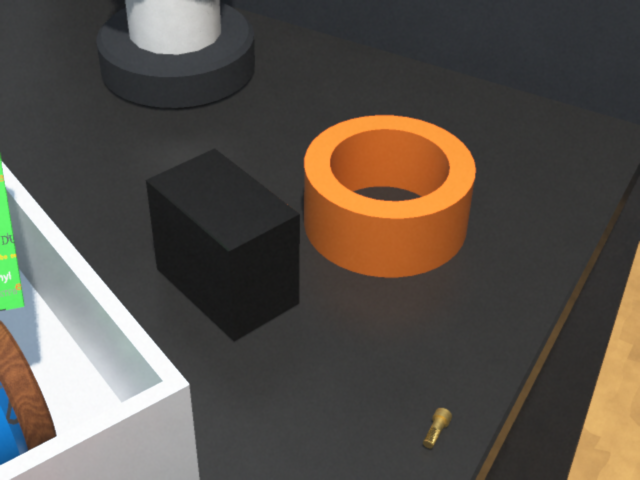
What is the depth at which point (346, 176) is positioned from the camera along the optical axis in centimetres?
67.0

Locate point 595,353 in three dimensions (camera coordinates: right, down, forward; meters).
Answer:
(0.251, 0.104, 0.907)

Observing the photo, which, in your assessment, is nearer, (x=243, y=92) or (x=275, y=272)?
(x=275, y=272)

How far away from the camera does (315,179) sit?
615mm

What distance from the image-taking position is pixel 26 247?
576 mm

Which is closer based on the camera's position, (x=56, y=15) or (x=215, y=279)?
(x=215, y=279)

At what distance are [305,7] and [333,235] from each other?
0.298 m

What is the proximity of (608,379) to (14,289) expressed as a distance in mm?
1133

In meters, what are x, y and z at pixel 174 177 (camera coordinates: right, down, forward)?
(-0.084, -0.036, 0.575)

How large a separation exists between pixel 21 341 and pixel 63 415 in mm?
63

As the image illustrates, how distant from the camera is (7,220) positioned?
0.491m

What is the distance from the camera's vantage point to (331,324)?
588 millimetres

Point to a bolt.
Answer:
(437,426)

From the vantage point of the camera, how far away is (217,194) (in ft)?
1.850

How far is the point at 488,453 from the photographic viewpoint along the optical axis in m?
0.522

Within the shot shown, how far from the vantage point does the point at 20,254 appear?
59.7cm

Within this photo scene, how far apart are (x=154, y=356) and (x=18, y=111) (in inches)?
13.98
